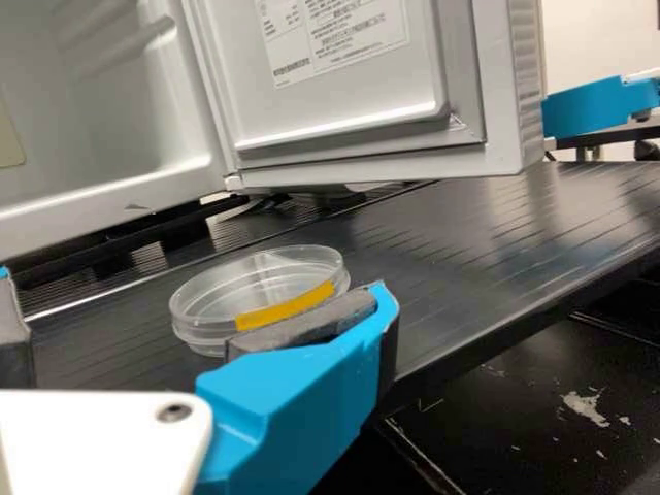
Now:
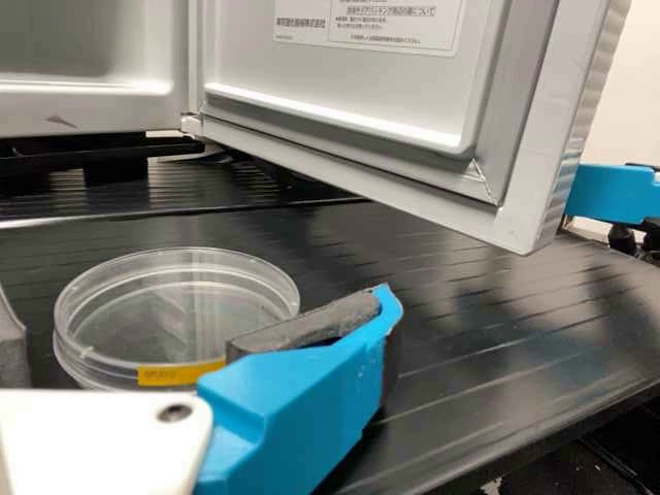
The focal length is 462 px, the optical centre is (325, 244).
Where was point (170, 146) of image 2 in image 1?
[221, 205]
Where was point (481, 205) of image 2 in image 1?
[470, 148]
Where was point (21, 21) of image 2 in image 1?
[81, 148]
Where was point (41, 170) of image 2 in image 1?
[127, 250]
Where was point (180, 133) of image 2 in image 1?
[227, 193]
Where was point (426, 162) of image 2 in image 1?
[417, 132]
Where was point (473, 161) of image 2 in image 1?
[452, 115]
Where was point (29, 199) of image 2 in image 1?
[125, 272]
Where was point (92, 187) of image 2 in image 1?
[168, 252]
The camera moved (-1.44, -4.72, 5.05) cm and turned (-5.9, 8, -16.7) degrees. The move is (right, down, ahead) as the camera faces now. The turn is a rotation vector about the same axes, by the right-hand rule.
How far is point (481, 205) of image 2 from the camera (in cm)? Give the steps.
Same point in image 1: (470, 148)
Lens distortion: small
Corrected for the turn = (470, 148) rotated by (5.9, -8, 16.7) degrees = (433, 139)
Disparity in y = 139 - 205 = -66 px
Pixels from centre = 139 - 244 = -105 px
Depth = (focal length * move down - pixels from centre * move ahead) / disparity = (462 * (-4.72) - (-105) * 5.05) / (-66) = (-2180.64 - (-530.25)) / (-66) = -1650.39 / (-66) = 25.0 cm
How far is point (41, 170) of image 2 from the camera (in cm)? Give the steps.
Same point in image 1: (127, 250)
Lens distortion: small
Corrected for the turn = (127, 250) rotated by (5.9, -8, 16.7) degrees = (58, 129)
Disparity in y = 129 - 170 = -41 px
Pixels from centre = 129 - 244 = -115 px
Depth = (focal length * move down - pixels from centre * move ahead) / disparity = (462 * (-4.72) - (-115) * 5.05) / (-41) = (-2180.64 - (-580.75)) / (-41) = -1599.89 / (-41) = 39.0 cm
